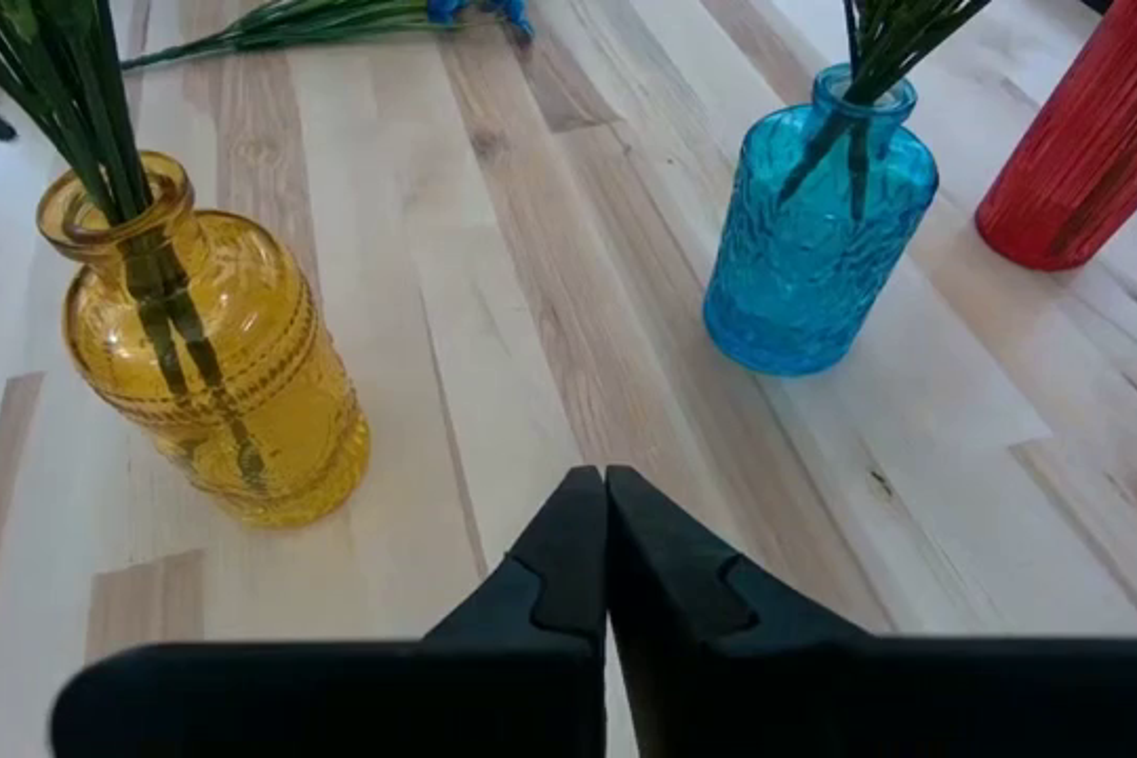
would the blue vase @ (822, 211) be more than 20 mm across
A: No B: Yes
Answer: B
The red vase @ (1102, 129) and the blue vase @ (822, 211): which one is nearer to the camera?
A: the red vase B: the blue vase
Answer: B
